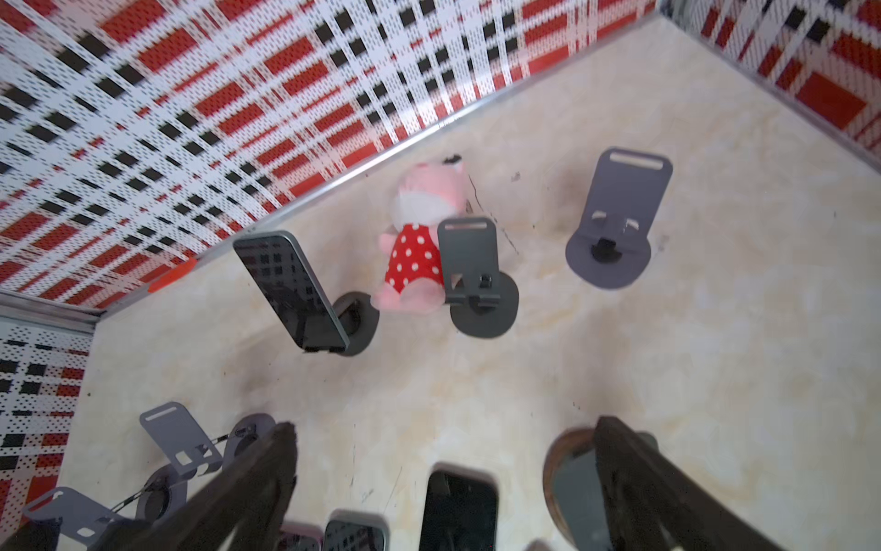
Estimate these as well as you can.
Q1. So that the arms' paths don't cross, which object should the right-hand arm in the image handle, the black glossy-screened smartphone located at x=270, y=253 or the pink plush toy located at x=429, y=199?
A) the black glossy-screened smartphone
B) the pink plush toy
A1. B

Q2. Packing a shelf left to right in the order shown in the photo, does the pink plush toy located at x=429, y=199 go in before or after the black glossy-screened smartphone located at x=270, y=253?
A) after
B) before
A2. A

